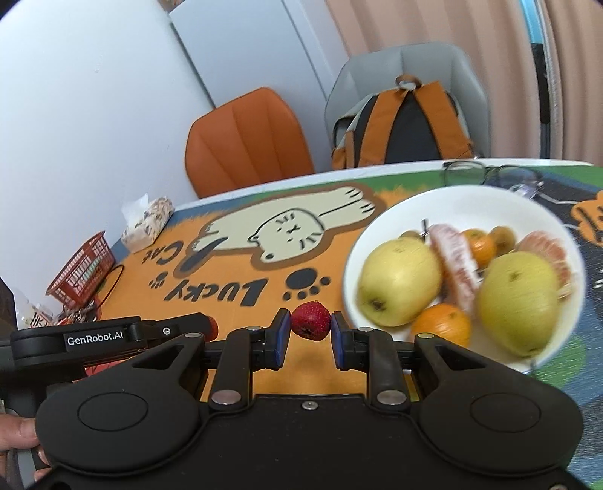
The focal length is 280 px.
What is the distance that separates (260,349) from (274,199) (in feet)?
1.35

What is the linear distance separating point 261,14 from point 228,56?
228mm

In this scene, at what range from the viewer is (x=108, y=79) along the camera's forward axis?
0.66 meters

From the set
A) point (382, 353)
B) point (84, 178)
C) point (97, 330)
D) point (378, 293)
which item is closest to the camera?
point (382, 353)

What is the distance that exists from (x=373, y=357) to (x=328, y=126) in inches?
31.00

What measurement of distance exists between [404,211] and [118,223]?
867mm

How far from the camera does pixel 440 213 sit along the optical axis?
0.26 m

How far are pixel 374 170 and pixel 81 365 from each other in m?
0.44

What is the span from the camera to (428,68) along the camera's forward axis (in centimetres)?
57.9

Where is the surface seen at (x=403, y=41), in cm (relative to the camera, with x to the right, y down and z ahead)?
(45.1, -99.2, 102.0)

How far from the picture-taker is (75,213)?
0.62 m

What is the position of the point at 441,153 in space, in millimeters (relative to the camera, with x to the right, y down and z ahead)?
(283, -203, 532)

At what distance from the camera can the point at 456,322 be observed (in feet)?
0.52

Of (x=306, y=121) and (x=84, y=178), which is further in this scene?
(x=306, y=121)

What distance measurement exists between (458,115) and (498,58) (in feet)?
2.89

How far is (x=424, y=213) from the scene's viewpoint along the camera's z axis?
264mm

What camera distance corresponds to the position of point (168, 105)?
0.91 meters

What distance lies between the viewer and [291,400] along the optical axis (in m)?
0.06

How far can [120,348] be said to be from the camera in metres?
0.12

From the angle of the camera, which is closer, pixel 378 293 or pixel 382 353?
pixel 382 353

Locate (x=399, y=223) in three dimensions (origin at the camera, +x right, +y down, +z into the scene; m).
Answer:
(0.088, -0.024, 0.265)

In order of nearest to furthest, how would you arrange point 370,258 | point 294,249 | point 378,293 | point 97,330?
point 97,330 < point 378,293 < point 370,258 < point 294,249

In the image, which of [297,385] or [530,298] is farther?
[297,385]
